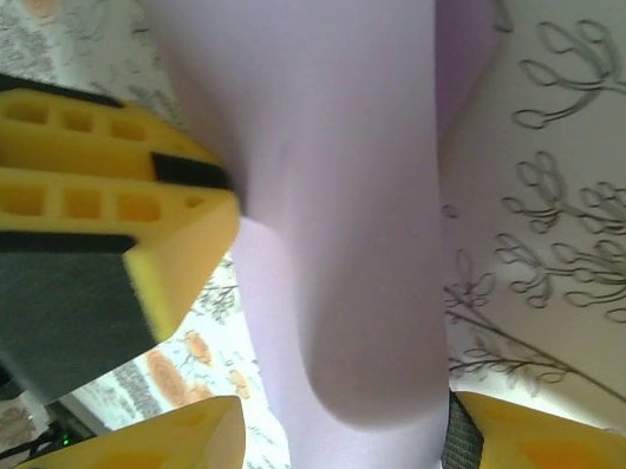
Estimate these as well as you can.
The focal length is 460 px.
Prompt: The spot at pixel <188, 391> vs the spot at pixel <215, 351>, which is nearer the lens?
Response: the spot at pixel <215, 351>

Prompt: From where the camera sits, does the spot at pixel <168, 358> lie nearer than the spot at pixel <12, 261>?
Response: nope

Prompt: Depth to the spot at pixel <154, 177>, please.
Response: 0.130 m

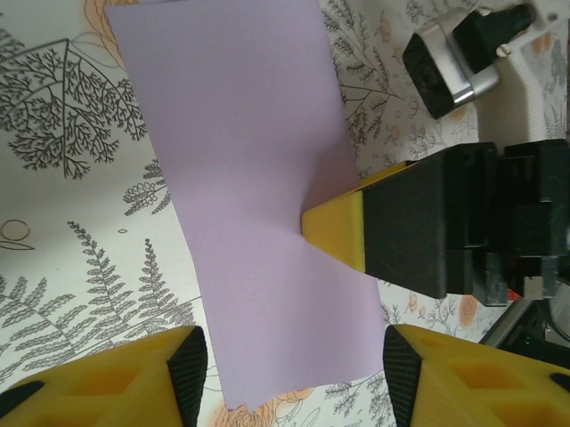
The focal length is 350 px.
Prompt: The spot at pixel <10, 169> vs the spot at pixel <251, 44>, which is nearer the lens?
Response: the spot at pixel <10, 169>

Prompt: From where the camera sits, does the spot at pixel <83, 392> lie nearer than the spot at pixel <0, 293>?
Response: yep

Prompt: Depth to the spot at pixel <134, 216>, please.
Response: 0.139 m

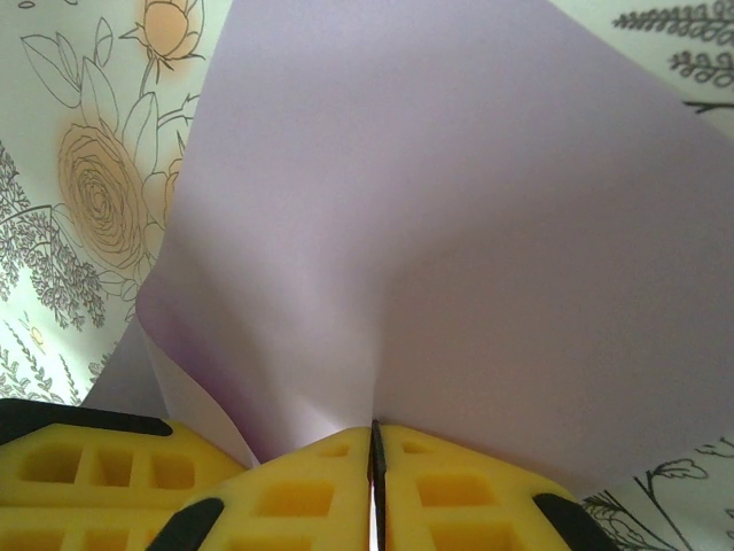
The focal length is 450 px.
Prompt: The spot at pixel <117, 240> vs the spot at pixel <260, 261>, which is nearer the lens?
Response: the spot at pixel <260, 261>

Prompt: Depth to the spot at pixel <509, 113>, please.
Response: 0.060 m

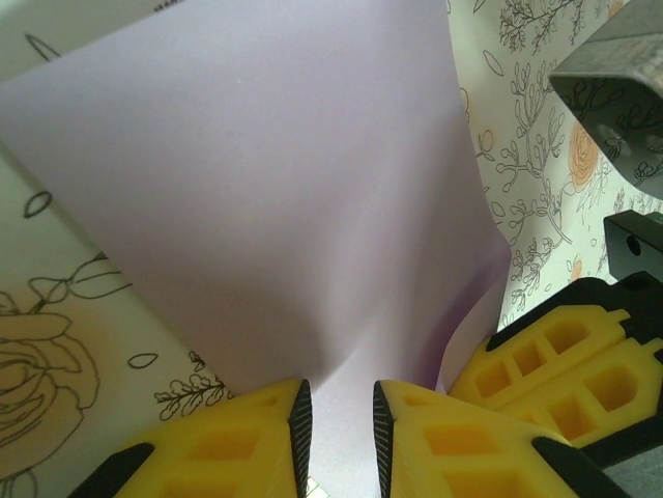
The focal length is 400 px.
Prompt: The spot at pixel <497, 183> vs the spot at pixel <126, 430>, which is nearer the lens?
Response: the spot at pixel <126, 430>

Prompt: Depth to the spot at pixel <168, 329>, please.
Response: 0.071 m

